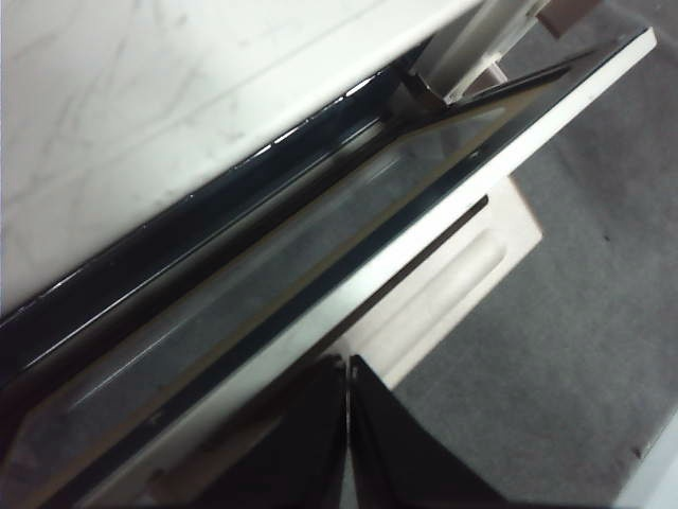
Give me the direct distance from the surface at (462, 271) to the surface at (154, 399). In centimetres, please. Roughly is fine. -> Approx. 8 cm
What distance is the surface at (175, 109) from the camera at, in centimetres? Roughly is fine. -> Approx. 10 cm
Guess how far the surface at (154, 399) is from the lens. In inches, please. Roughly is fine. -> Approx. 4 in
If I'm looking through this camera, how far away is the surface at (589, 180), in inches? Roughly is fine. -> Approx. 15 in
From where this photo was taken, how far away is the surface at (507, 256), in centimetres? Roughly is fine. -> Approx. 14 cm
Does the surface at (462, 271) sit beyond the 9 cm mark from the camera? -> Yes
